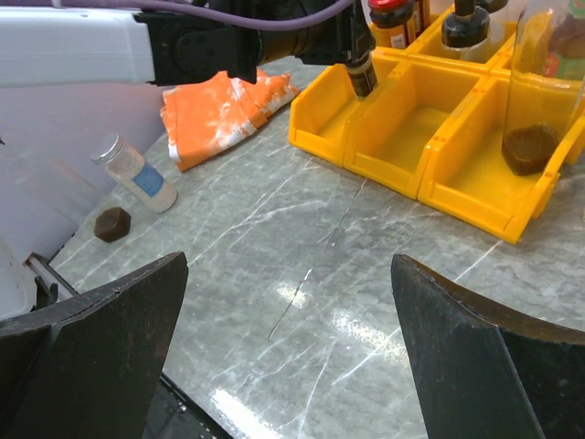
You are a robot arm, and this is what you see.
(1) Planning a pinch grasp: is the jar @ (122, 162) narrower than the 2 cm finger gap? Write 1 for yes and 0 for no.
Solution: 0
(2) Longest visible extent of the jar @ (122, 162)?
Solution: 15.1 cm
(3) If I'm looking through this camera, how far away is the yellow plastic compartment tray @ (470, 183)?
Solution: 46.0 cm
(4) Is it the black cap @ (463, 31) or the jar @ (122, 162) that's farther from the camera?
Solution: the jar
